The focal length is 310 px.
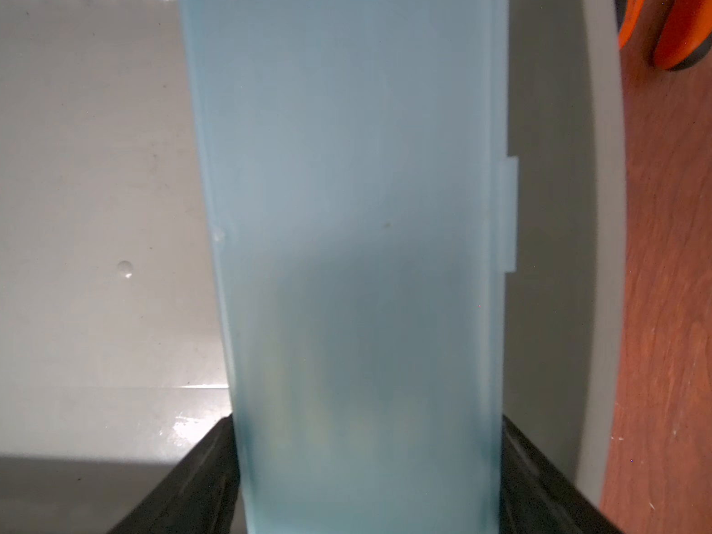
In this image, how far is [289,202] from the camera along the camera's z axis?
0.234 ft

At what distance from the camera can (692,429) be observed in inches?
6.02

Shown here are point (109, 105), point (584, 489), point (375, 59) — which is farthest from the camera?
point (584, 489)

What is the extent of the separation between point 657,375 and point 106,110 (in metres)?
0.28

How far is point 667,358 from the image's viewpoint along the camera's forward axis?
151mm

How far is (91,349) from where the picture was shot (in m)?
0.14

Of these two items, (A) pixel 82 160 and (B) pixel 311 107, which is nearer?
(B) pixel 311 107

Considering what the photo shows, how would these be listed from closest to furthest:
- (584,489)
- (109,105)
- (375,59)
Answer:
(375,59) → (109,105) → (584,489)

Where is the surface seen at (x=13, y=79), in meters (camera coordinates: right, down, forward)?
(-0.140, -0.072, 0.130)

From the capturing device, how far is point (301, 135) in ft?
0.23

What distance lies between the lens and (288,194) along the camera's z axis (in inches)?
2.81

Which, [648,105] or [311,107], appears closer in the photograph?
[311,107]

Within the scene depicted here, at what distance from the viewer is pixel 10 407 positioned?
0.473 ft

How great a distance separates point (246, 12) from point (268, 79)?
0.55 inches

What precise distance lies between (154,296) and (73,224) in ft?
0.14

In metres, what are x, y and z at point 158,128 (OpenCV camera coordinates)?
(-0.084, -0.055, 0.132)

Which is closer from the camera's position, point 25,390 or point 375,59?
point 375,59

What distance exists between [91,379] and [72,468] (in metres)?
0.04

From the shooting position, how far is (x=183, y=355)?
14.2cm

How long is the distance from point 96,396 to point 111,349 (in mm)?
22

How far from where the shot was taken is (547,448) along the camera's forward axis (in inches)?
5.97

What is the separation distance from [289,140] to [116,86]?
11.2 centimetres

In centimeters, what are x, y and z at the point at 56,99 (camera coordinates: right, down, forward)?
(-12.4, -6.5, 13.1)
